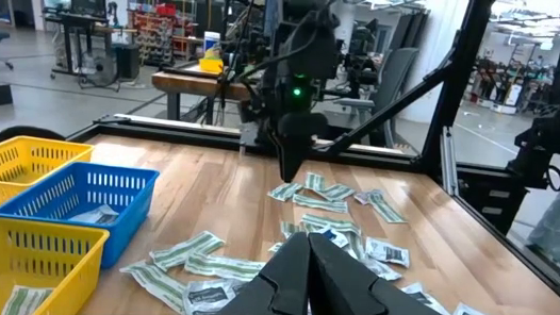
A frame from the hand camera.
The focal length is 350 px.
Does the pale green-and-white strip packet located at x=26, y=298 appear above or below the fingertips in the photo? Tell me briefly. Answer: In the photo, the pale green-and-white strip packet located at x=26, y=298 is below the fingertips.
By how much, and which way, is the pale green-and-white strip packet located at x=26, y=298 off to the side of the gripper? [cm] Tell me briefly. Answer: 22 cm left, more or less.
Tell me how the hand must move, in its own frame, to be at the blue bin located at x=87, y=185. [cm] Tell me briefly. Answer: Move 26 cm left, 9 cm down and 33 cm forward.
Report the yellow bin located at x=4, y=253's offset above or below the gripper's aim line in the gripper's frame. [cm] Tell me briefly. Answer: Go 10 cm down.
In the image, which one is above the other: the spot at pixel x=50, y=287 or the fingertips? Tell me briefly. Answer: In the image, the fingertips are above the spot at pixel x=50, y=287.
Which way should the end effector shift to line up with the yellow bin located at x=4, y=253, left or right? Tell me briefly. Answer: left
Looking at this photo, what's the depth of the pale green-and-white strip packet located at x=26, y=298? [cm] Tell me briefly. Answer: Maybe 29 cm.
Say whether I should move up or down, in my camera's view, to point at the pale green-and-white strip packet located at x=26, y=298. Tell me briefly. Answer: Camera frame says down.
